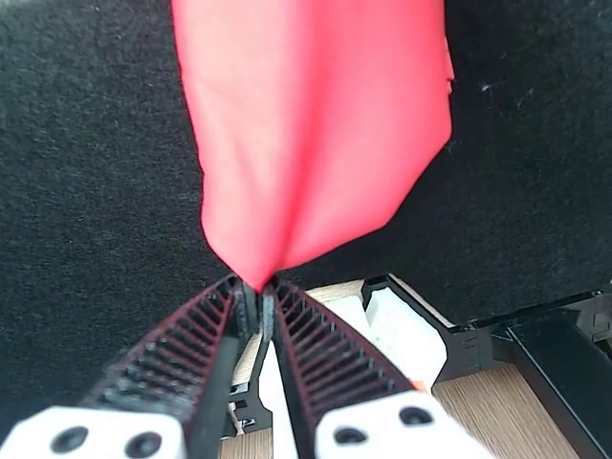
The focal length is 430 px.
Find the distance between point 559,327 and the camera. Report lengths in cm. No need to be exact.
25 centimeters.
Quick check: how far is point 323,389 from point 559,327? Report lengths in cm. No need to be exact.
22 centimeters.
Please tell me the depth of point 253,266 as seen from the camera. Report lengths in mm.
129 millimeters.
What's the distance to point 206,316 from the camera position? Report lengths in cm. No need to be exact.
11 centimeters.
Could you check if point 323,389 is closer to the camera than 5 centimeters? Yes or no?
No.
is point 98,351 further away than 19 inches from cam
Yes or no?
No.
